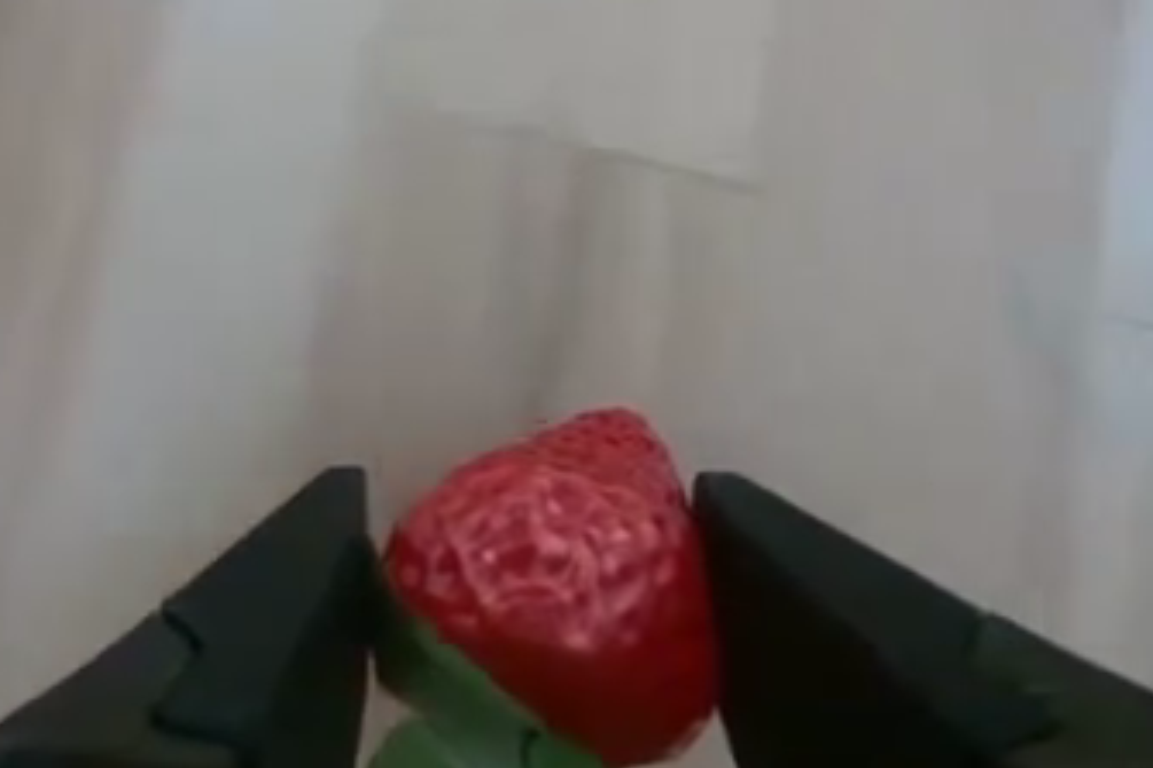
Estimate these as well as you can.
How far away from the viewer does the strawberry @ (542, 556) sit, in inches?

I'd estimate 4 in.

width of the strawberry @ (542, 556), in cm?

Just about 2 cm.

